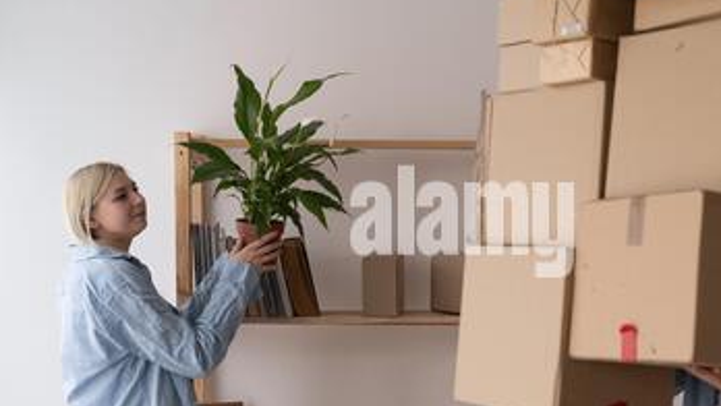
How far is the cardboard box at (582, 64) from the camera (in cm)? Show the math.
Opposite edges: (538, 64), (616, 58)
Real size ≈ 11.3 cm
Apparent size = √((616 − 538)² + (64 − 58)²) = 78 px
Focal length ≈ 1150 px
Depth = focal length × real size / apparent size = 1150 × 11.3 / 78 = 166.6 cm
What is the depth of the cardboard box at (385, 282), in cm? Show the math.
Opposite edges: (382, 255), (382, 317)
Real size ≈ 17.2 cm
Apparent size = 317 − 255 = 62 px
Depth = focal length × real size / apparent size = 1150 × 17.2 / 62 = 319.0 cm
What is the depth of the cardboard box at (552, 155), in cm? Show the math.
Opposite edges: (552, 86), (552, 233)
Real size ≈ 22.0 cm
Apparent size = 233 − 86 = 147 px
Depth = focal length × real size / apparent size = 1150 × 22.0 / 147 = 172.1 cm
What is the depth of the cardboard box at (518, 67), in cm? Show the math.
Opposite edges: (518, 43), (518, 90)
Real size ≈ 7.3 cm
Apparent size = 90 − 43 = 47 px
Depth = focal length × real size / apparent size = 1150 × 7.3 / 47 = 178.6 cm
